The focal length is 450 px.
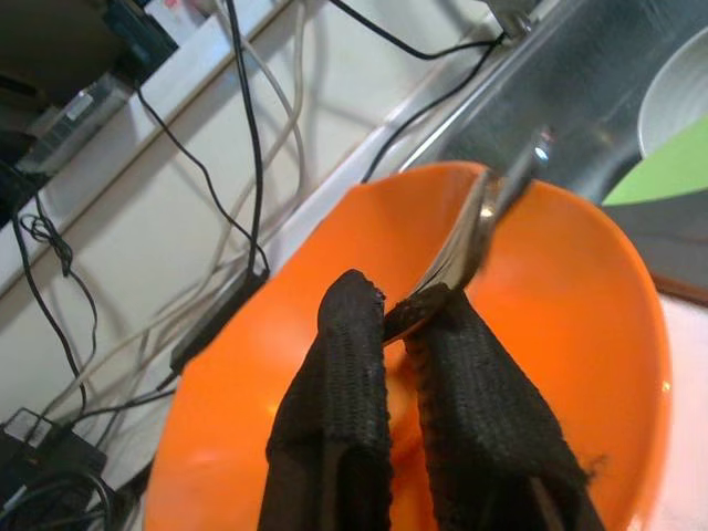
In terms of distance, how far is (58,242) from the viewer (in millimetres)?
417

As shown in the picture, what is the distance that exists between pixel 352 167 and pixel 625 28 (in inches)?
13.05

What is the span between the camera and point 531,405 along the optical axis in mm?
63

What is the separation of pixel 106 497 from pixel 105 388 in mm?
207

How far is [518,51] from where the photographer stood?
471mm

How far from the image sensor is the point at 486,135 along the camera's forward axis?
462mm

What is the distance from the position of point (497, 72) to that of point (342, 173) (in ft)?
0.669

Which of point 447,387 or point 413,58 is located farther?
point 413,58

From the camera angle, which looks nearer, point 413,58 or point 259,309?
point 259,309

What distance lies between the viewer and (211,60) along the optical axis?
18.09 inches

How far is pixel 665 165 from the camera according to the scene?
38.4cm

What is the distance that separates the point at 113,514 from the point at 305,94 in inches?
17.79

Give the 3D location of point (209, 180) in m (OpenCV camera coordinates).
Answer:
(-0.168, -0.101, 0.507)

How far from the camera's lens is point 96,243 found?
0.505 m

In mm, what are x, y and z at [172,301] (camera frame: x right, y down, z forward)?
(-224, 39, 539)

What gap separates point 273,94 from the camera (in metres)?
0.506

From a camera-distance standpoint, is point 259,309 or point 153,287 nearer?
point 259,309

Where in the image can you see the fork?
(471, 231)
